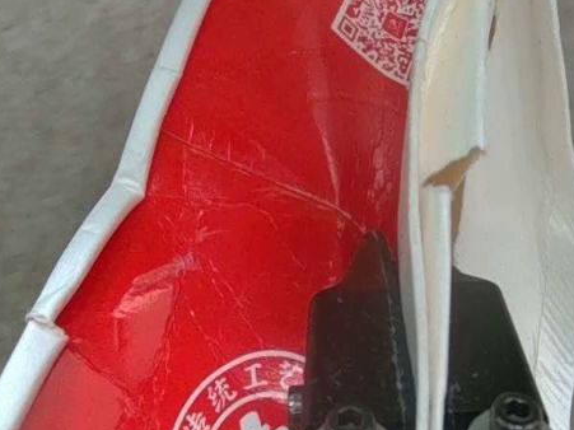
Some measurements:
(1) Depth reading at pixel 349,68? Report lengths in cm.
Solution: roughly 15.2 cm
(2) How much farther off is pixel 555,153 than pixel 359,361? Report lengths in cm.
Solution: roughly 4.4 cm
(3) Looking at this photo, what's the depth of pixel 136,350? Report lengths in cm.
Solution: roughly 13.9 cm
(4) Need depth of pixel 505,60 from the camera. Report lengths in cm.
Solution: roughly 14.0 cm
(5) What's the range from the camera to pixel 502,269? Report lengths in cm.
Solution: roughly 14.1 cm
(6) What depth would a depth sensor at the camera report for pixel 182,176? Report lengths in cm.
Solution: roughly 15.5 cm
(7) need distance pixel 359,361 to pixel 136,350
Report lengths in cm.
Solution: roughly 5.7 cm
